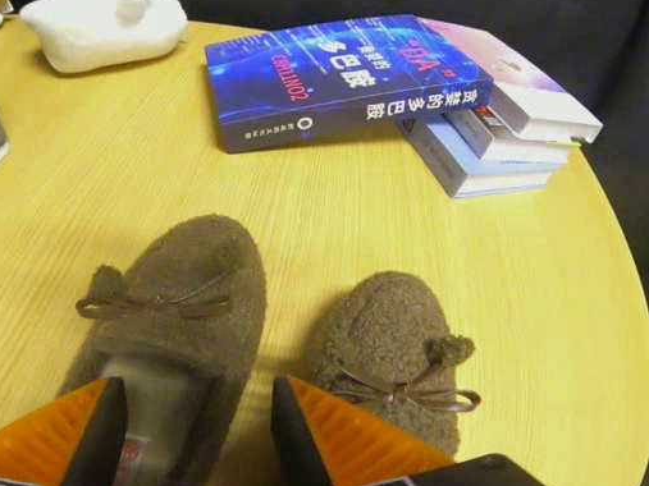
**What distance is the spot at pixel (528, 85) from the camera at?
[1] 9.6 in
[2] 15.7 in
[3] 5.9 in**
[2]

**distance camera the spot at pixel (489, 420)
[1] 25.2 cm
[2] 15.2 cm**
[1]

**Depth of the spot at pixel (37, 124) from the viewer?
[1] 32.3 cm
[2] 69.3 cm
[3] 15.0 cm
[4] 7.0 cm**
[1]

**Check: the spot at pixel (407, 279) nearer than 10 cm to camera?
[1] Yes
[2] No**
[2]

